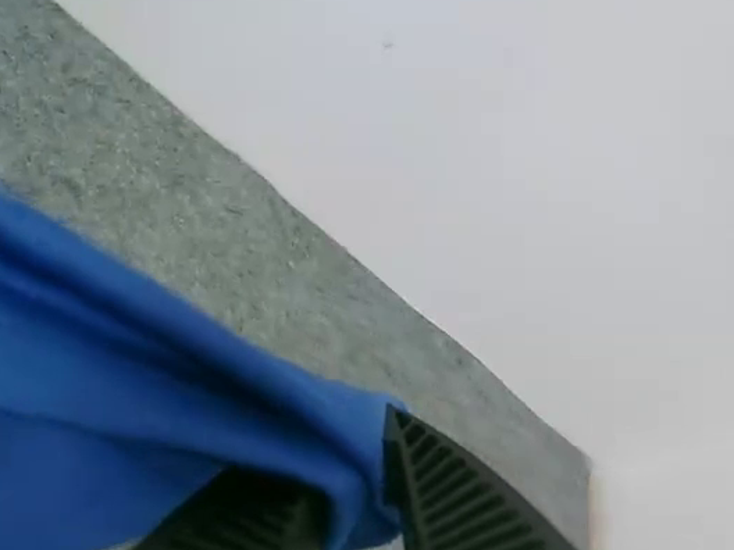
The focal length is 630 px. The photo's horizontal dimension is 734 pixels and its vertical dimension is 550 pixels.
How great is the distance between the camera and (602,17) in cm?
32.3

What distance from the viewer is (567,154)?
381mm

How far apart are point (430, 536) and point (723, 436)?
500mm

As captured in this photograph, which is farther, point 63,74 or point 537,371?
point 537,371

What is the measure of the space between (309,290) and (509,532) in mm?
341

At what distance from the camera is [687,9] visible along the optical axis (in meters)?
0.311

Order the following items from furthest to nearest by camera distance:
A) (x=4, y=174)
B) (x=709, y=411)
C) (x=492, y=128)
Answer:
(x=709, y=411)
(x=492, y=128)
(x=4, y=174)

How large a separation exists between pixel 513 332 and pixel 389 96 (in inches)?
8.83

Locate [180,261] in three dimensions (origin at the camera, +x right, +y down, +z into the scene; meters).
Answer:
(-0.105, -0.007, 0.358)

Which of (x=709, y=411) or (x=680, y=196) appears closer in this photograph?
(x=680, y=196)

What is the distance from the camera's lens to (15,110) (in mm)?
323

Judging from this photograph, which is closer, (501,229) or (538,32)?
(538,32)

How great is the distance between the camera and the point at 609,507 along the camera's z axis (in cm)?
53.8

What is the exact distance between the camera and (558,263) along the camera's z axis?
1.450 feet

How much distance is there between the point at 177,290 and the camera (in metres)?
0.350

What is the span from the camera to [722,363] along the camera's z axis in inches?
19.02

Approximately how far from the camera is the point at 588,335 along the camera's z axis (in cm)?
49.2

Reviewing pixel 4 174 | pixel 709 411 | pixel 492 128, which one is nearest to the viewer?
pixel 4 174

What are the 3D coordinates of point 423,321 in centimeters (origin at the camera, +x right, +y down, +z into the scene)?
(4.5, 3.7, 50.2)

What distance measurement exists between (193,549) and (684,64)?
0.342 m

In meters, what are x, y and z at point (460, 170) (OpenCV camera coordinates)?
(0.060, -0.067, 0.403)

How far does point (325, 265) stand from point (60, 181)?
0.176 metres

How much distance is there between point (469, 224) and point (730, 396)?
272mm
